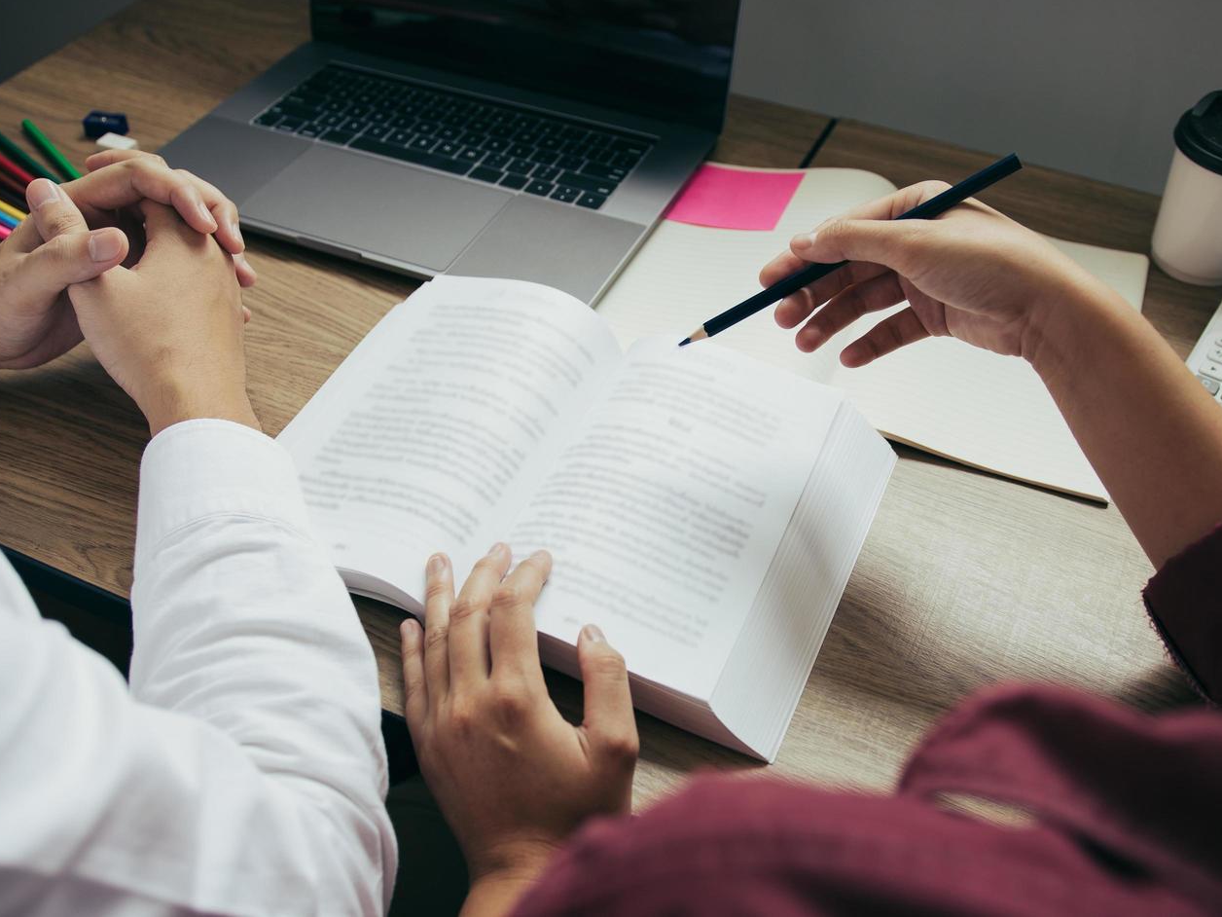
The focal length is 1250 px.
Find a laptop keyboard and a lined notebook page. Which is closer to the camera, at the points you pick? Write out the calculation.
Laptop keyboard: pixel (460, 135), depth ≈ 76.8 cm
Lined notebook page: pixel (891, 384), depth ≈ 62.3 cm
Compare the depths: 62.3 < 76.8
Closer: lined notebook page
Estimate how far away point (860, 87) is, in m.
0.95
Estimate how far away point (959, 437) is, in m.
0.59
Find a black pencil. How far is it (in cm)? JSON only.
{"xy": [821, 270], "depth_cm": 58.1}
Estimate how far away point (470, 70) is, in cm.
81.8
